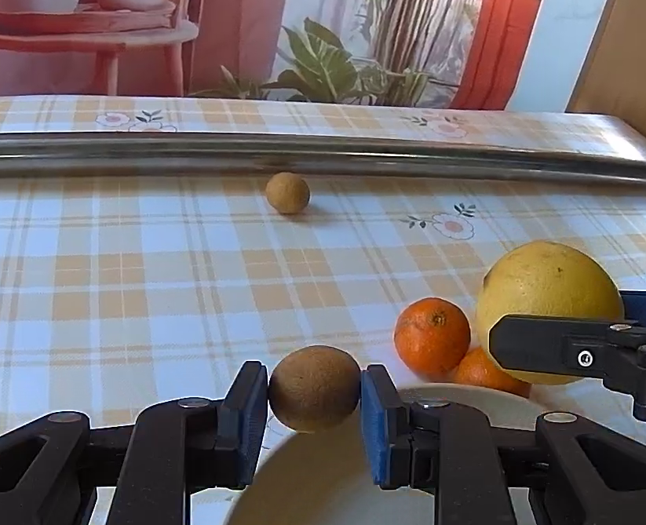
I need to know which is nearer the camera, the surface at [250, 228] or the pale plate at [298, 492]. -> the pale plate at [298, 492]
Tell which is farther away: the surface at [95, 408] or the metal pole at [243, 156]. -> the metal pole at [243, 156]
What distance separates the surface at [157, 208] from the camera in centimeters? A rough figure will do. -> 35 centimeters
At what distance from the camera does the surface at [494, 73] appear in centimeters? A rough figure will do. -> 85 centimeters
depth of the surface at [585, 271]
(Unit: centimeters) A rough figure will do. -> 21 centimeters
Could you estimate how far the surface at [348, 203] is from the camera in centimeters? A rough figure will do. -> 40 centimeters
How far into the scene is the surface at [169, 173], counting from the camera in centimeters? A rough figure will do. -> 38 centimeters
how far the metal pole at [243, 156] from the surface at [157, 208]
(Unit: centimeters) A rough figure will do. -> 7 centimeters
